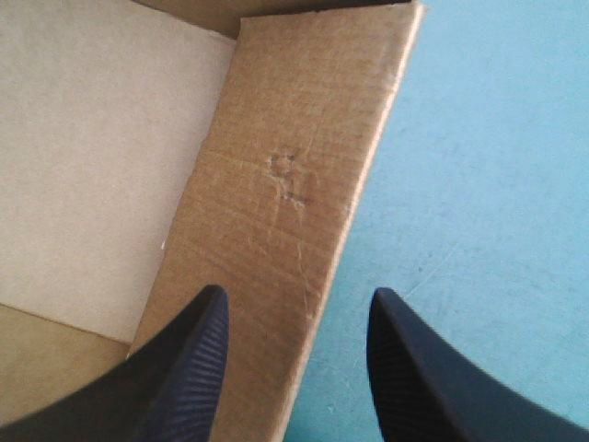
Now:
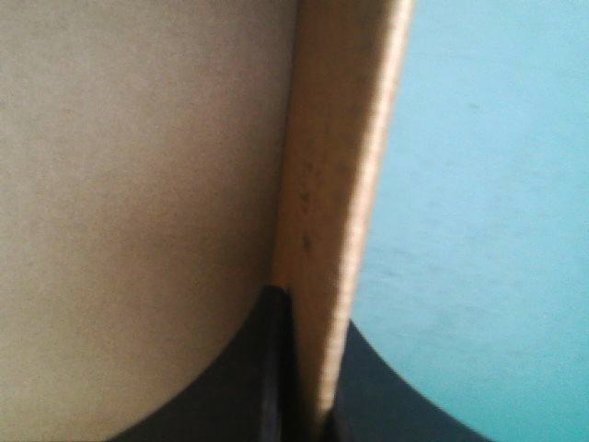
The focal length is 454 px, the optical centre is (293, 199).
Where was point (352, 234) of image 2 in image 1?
moved
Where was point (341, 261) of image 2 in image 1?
moved
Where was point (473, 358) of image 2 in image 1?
out of view
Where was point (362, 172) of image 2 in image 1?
moved
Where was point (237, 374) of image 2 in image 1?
on the gripper
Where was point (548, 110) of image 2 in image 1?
out of view
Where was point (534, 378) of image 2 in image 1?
out of view
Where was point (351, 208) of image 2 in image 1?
moved
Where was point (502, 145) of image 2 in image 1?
out of view
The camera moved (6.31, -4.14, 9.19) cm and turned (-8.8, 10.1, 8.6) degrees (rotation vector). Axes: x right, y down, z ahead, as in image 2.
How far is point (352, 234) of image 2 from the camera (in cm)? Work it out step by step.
Match in image 1: it moved, so can't triangulate
Depth ≈ 6.7 cm
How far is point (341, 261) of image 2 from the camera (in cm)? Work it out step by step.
Match in image 1: it moved, so can't triangulate
Depth ≈ 6.8 cm
